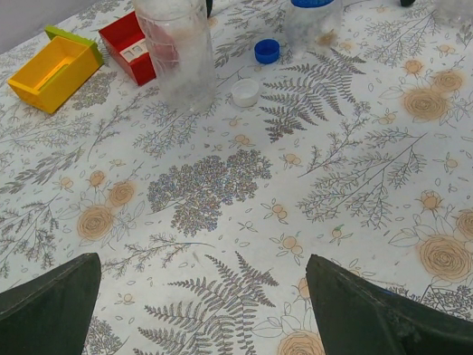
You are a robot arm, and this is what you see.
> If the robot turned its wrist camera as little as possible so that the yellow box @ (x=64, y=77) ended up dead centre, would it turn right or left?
Left
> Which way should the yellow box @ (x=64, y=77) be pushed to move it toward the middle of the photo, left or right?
Right
